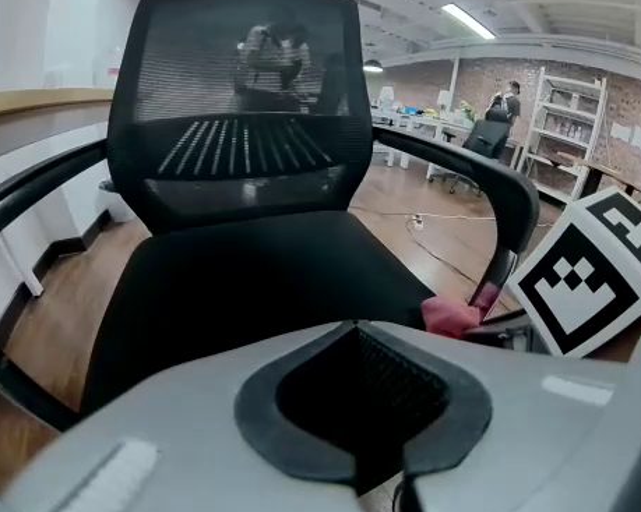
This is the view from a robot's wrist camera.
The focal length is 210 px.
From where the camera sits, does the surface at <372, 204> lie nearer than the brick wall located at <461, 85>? Yes.
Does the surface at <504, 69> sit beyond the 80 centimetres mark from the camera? Yes.
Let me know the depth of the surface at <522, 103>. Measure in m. 2.07
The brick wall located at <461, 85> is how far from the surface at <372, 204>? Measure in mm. 4094
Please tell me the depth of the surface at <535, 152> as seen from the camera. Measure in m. 2.19
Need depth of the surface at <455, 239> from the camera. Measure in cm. 123
